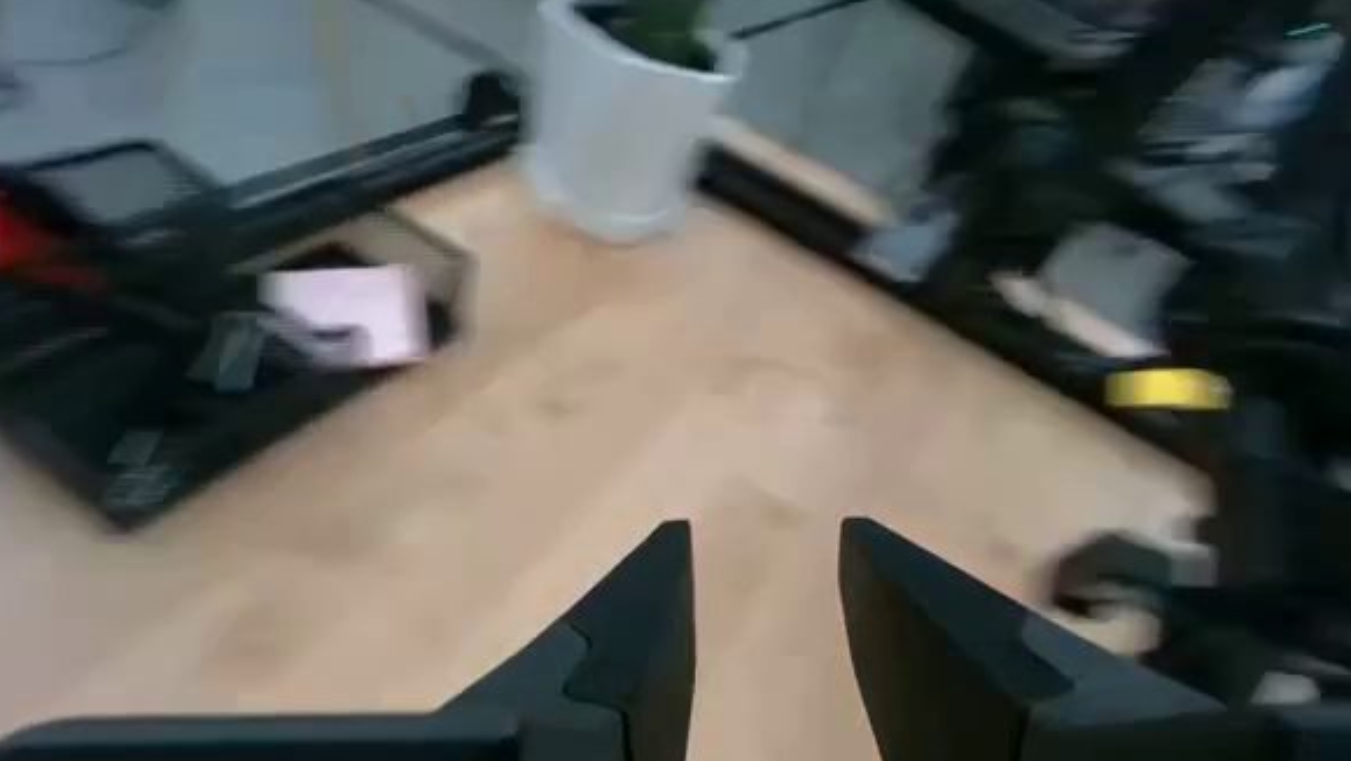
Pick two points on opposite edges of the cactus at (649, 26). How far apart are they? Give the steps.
Physical span ~ 5.6 cm
Opposite edges: (612, 26), (696, 26)
Apparent span = 696 - 612 = 84 px
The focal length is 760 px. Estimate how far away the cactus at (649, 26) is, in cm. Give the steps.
Distance = focal length * physical span / apparent span = 760 * 5.6 / 84 = 50.7 cm
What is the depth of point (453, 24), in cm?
289.1
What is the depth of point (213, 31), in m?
2.29
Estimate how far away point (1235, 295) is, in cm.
34.0
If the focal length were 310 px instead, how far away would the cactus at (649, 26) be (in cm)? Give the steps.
Distance = focal length * physical span / apparent span = 310 * 5.6 / 84 = 20.7 cm
